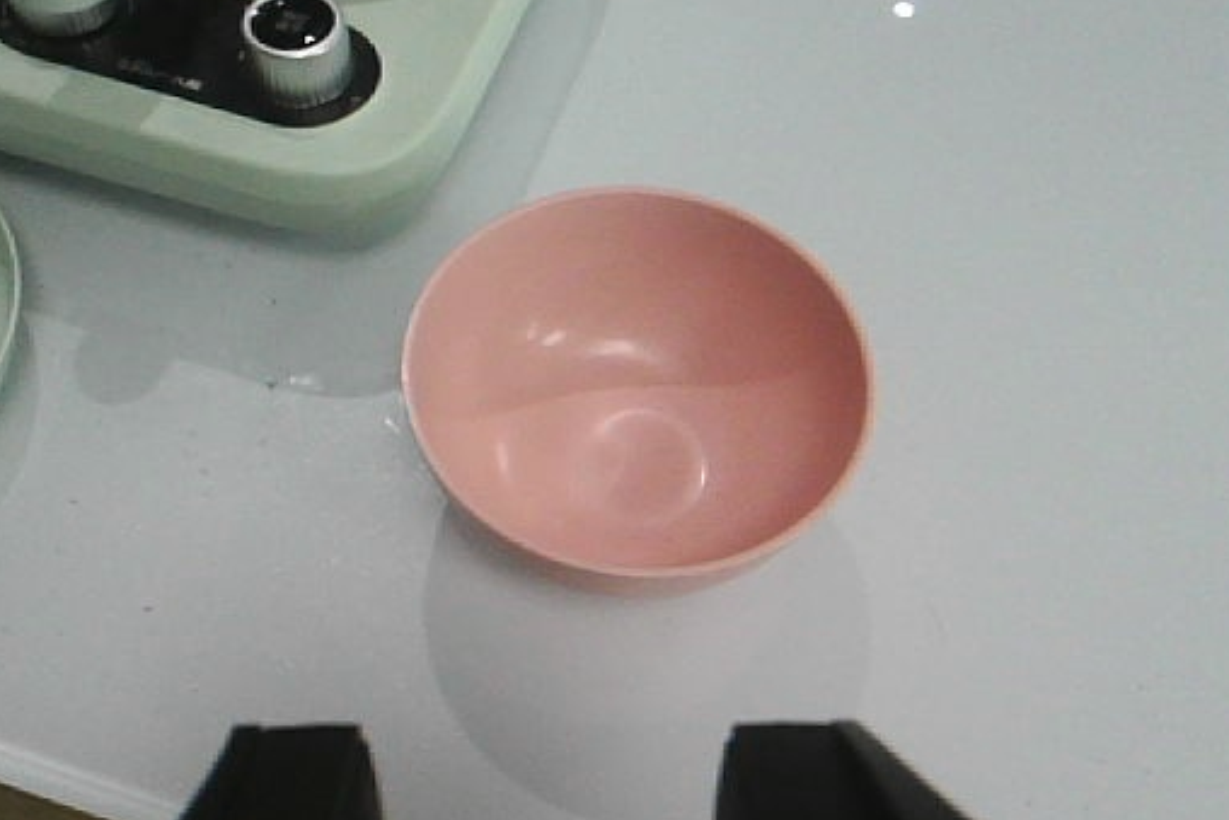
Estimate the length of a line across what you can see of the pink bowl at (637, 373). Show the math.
Physical size ≈ 13.6 cm
Opposite edges: (405, 383), (869, 383)
Size in pixels = 869 − 405 = 464 px
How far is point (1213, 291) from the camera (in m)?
0.44
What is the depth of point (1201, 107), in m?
0.48
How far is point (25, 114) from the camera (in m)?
0.39
